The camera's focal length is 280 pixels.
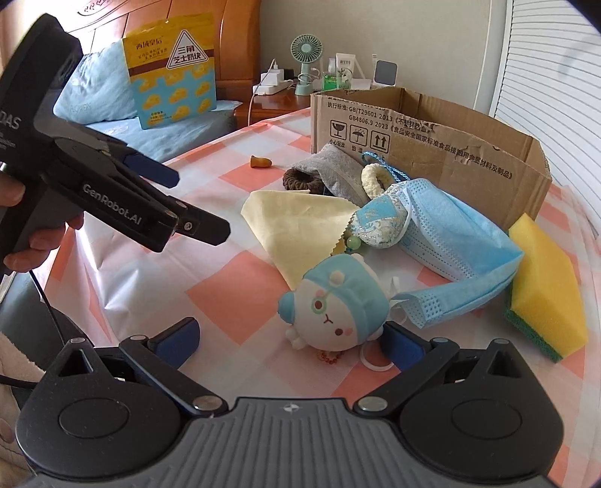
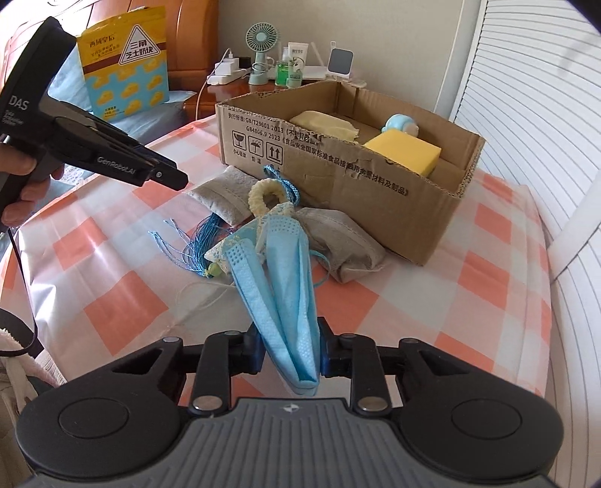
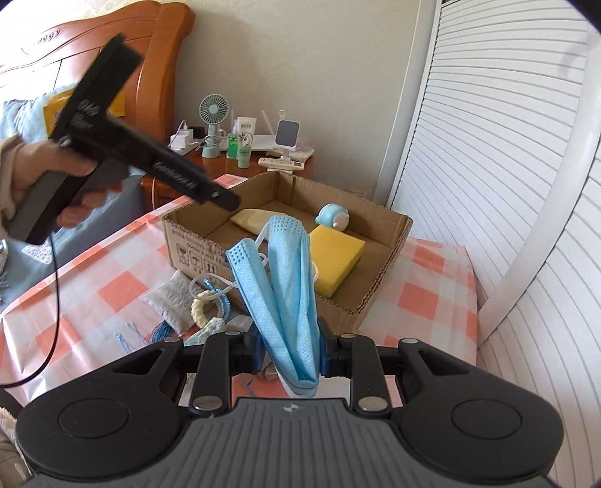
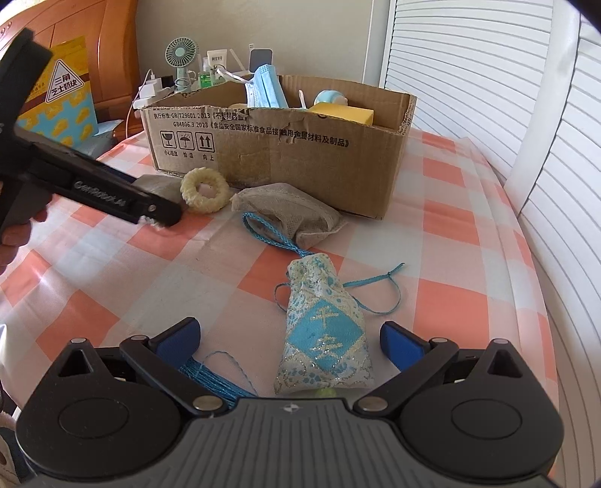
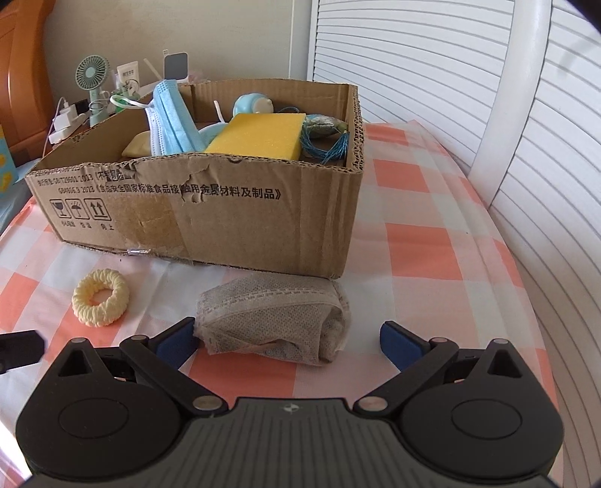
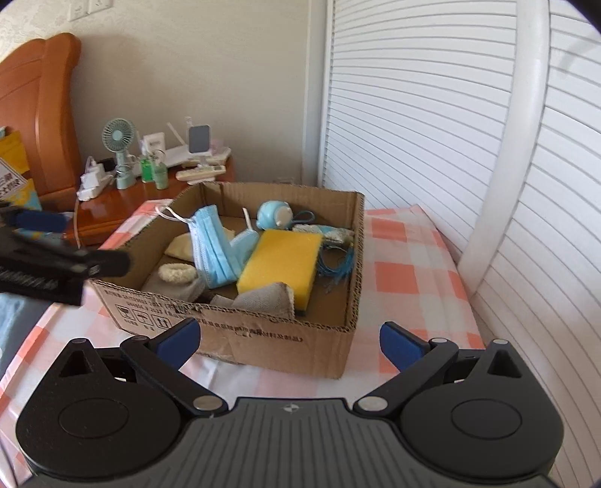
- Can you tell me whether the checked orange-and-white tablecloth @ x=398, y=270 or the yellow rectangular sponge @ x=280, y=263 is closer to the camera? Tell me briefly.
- the yellow rectangular sponge
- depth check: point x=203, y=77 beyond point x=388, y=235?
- Yes
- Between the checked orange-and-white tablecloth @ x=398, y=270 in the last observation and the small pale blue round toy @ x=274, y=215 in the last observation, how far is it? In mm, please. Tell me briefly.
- Best guess: 177 millimetres.
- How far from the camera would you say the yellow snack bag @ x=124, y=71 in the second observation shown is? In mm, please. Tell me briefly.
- It's about 514 millimetres away.
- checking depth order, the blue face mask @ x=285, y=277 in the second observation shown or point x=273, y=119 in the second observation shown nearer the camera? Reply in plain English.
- The blue face mask @ x=285, y=277 in the second observation shown, it seems.
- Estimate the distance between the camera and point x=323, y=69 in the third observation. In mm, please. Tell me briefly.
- Its depth is about 808 millimetres.
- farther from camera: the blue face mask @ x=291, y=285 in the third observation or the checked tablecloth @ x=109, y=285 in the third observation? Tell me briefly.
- the checked tablecloth
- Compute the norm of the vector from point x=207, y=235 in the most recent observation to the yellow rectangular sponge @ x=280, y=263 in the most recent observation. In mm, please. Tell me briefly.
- About 80 millimetres, straight-line.
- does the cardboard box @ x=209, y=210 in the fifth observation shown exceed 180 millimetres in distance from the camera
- No
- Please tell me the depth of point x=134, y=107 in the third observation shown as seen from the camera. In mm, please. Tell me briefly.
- Around 730 millimetres.
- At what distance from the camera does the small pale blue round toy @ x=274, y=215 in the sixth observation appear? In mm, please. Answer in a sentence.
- The camera is 361 millimetres from the small pale blue round toy @ x=274, y=215 in the sixth observation.
